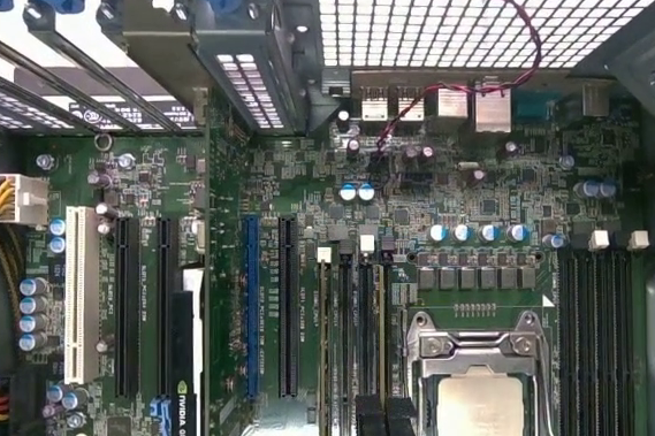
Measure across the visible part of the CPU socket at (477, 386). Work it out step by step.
Actual span ≈ 7.2 cm
Opposite edges: (408, 386), (548, 386)
Apparent span = 548 - 408 = 140 px
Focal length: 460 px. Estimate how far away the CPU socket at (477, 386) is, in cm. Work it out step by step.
Distance = focal length * actual span / apparent span = 460 * 7.2 / 140 = 23.7 cm
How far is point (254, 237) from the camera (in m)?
0.229
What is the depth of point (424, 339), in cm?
23.2
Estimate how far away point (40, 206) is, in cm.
22.6
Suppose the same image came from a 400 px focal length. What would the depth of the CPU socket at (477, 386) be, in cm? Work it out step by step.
Distance = focal length * actual span / apparent span = 400 * 7.2 / 140 = 20.6 cm
